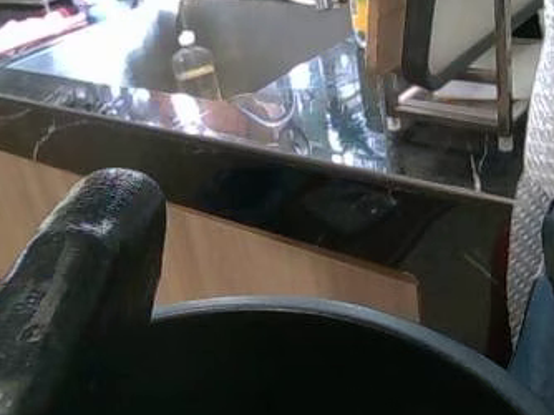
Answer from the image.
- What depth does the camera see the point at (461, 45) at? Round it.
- 20 inches
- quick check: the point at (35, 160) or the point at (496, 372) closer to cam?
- the point at (496, 372)
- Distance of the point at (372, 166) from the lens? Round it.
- 21 inches
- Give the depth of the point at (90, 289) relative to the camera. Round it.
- 3 inches
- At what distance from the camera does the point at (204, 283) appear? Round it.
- 30 inches
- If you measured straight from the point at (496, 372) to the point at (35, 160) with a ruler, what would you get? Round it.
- 32 inches
